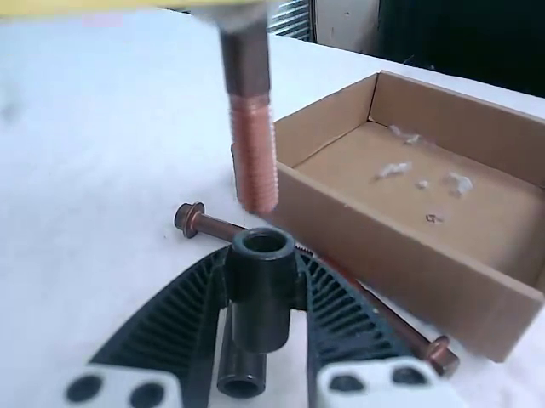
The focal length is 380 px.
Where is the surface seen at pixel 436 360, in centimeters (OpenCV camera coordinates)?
(6.1, 6.2, 15.3)

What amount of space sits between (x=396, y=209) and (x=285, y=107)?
0.172 metres

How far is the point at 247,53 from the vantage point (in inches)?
3.24

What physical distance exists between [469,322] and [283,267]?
0.309 feet

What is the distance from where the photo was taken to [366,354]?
0.284ft

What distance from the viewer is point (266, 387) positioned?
0.160 meters

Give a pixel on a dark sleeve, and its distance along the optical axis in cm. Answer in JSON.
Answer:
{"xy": [261, 289], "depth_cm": 11.5}

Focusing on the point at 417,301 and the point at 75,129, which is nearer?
the point at 417,301

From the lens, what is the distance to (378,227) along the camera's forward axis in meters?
0.167

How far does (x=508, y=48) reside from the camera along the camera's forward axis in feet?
1.595

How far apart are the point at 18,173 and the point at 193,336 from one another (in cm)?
26.0

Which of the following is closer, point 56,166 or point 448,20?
point 56,166

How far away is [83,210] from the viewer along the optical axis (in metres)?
0.248

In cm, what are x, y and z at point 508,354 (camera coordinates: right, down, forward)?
(9.0, 6.0, 15.4)

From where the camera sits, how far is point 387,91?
29.4 cm

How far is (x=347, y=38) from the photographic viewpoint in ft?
3.446

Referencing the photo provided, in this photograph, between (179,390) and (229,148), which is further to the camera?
(229,148)

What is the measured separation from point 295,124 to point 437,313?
14.0cm
